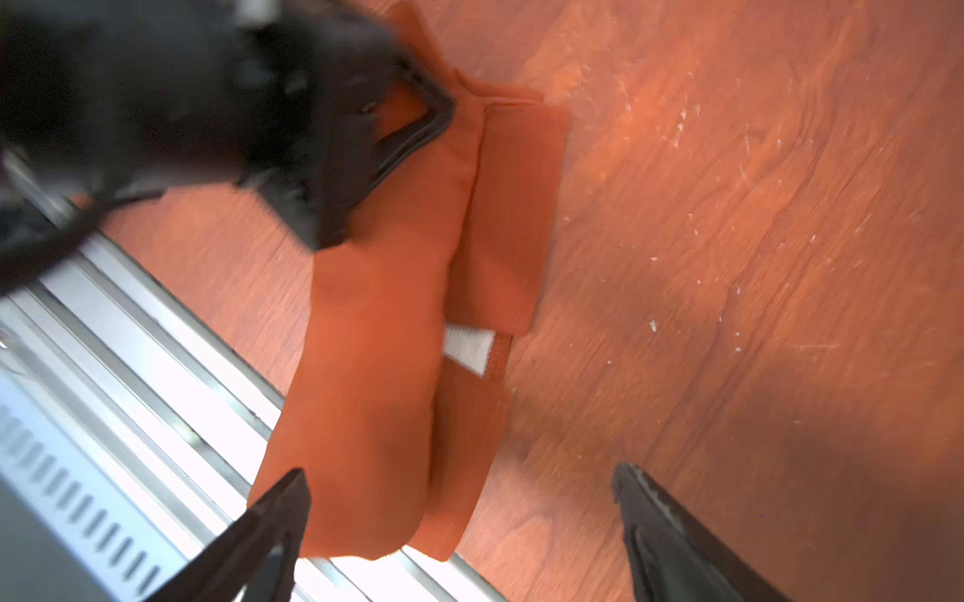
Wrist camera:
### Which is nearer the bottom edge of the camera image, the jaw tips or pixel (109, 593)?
Pixel (109, 593) is closer to the bottom edge than the jaw tips.

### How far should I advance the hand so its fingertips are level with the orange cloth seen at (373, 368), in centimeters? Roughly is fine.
The orange cloth seen at (373, 368) is 7 cm ahead.

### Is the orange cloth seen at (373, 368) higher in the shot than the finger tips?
Yes.

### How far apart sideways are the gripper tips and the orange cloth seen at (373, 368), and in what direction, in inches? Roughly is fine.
I'd say 2 in to the left.

